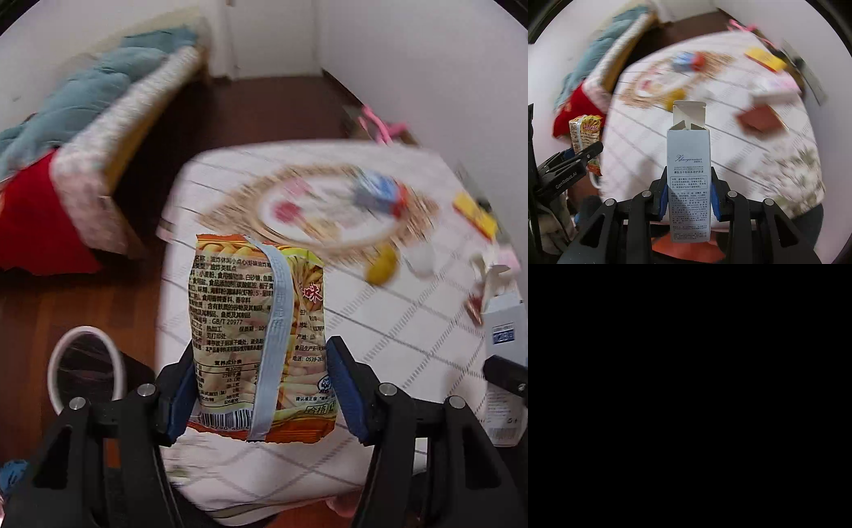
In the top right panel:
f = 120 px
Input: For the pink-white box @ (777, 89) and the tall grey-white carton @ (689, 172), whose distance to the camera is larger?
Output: the pink-white box
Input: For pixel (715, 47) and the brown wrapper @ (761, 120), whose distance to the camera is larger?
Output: pixel (715, 47)
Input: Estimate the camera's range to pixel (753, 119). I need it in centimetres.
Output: around 18.6cm
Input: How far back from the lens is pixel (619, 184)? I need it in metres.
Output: around 0.264m
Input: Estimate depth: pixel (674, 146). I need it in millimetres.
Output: around 98mm
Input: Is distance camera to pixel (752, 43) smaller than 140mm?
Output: nope
